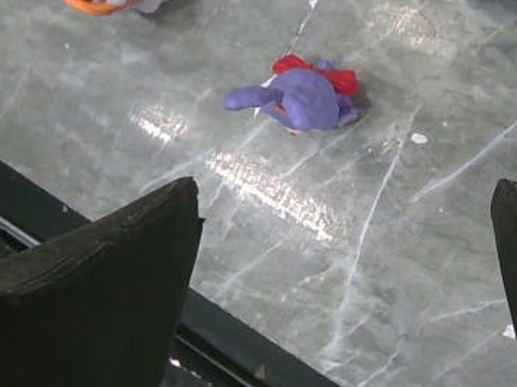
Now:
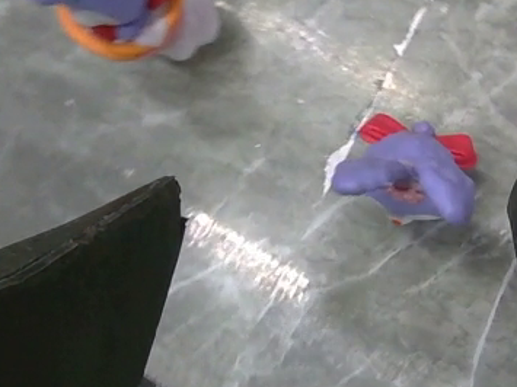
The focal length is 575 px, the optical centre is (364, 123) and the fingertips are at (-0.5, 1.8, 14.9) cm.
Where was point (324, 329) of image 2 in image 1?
[254, 214]
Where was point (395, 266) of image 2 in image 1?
[306, 169]
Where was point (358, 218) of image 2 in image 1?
[280, 133]
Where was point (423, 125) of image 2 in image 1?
[324, 63]
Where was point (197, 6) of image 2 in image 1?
out of view
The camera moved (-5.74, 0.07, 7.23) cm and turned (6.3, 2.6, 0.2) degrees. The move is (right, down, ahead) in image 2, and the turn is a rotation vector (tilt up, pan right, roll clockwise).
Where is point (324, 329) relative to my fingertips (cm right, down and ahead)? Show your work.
Match in image 1: (254, 214)
Lens distortion: small
With the camera's turn undone = (254, 214) rotated by (-6.3, -2.6, -0.2) degrees = (224, 282)
Parallax in x = 224 - 324 = -100 px
Pixels from centre = 224 - 364 = -140 px
Depth = (focal length * move right - pixels from centre * move ahead) / parallax = (575 * (-5.74) - (-140) * 7.23) / (-100) = (-3300.5 - (-1012.2)) / (-100) = -2288.3 / (-100) = 22.9 cm
Right of the camera = (x - centre x) * depth / focal length = (324 - 364) * 22.9 / 575 = -1.6 cm
Down from the camera = (y - centre y) * depth / focal length = (329 - 123) * 22.9 / 575 = 8.2 cm
Offset = (right, down, depth) - fingertips = (-1.6, 8.2, 22.9) - (-0.5, 1.8, 14.9) = (-1.1, 6.4, 8.0) cm
Between the fingers? no
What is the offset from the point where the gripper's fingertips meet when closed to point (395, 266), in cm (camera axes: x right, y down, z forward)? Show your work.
Match in image 1: (306, 169)
Lens distortion: small
With the camera's turn undone = (306, 169) rotated by (-6.3, -2.6, -0.2) degrees = (279, 234)
Parallax in x = 279 - 395 = -116 px
Pixels from centre = 279 - 364 = -85 px
Depth = (focal length * move right - pixels from centre * move ahead) / parallax = (575 * (-5.74) - (-85) * 7.23) / (-116) = (-3300.5 - (-614.55)) / (-116) = -2685.95 / (-116) = 23.2 cm
Right of the camera = (x - centre x) * depth / focal length = (395 - 364) * 23.2 / 575 = 1.3 cm
Down from the camera = (y - centre y) * depth / focal length = (266 - 123) * 23.2 / 575 = 5.8 cm
Offset = (right, down, depth) - fingertips = (1.3, 5.8, 23.2) - (-0.5, 1.8, 14.9) = (1.8, 4.0, 8.3) cm
Between the fingers? no
